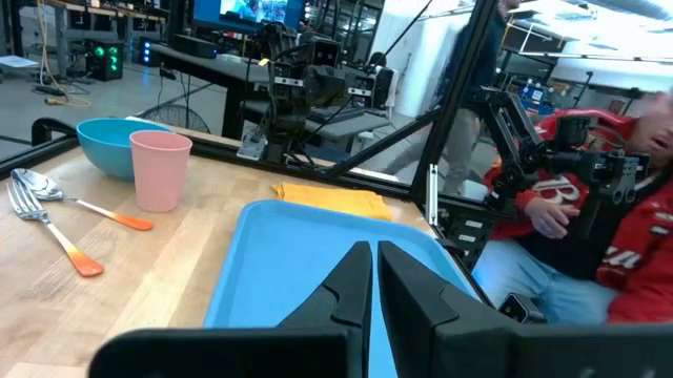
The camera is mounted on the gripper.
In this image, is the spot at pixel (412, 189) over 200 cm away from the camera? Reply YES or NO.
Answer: NO
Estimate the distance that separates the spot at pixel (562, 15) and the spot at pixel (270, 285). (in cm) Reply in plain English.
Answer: Taking depth into account, the spot at pixel (562, 15) and the spot at pixel (270, 285) are 531.1 cm apart.
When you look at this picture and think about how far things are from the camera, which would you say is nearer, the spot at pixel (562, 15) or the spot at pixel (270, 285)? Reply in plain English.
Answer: Checking the spot at pixel (562, 15) against the spot at pixel (270, 285), the one with less depth is the spot at pixel (270, 285).
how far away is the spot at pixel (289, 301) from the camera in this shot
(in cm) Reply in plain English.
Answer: The spot at pixel (289, 301) is at a depth of 41.3 cm.
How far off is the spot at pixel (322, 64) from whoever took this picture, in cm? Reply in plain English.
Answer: Seen from the camera, the spot at pixel (322, 64) lies at a depth of 59.1 cm.
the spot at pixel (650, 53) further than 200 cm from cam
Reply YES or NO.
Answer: YES
